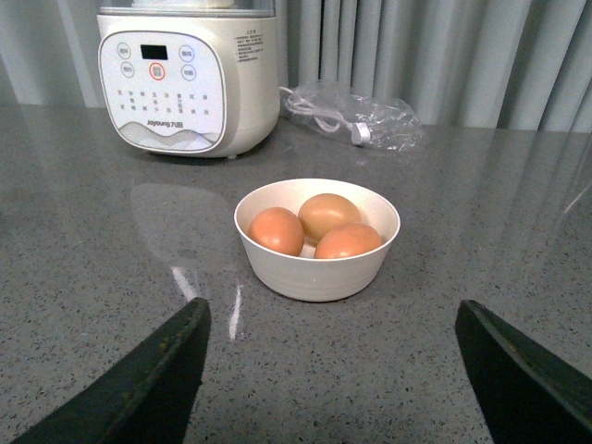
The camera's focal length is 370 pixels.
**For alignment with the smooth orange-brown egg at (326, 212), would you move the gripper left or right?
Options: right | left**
right

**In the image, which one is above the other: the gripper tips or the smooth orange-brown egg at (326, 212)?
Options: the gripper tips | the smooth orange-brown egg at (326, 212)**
the smooth orange-brown egg at (326, 212)

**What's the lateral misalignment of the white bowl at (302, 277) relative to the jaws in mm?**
4 millimeters to the left.

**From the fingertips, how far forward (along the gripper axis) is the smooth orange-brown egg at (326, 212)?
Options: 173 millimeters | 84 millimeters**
173 millimeters

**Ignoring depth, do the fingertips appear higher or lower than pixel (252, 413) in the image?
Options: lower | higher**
higher

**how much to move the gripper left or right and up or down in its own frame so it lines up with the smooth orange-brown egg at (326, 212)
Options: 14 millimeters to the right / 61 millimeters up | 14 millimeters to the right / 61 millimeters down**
14 millimeters to the right / 61 millimeters down

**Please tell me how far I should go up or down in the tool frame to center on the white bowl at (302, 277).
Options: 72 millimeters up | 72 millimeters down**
72 millimeters down

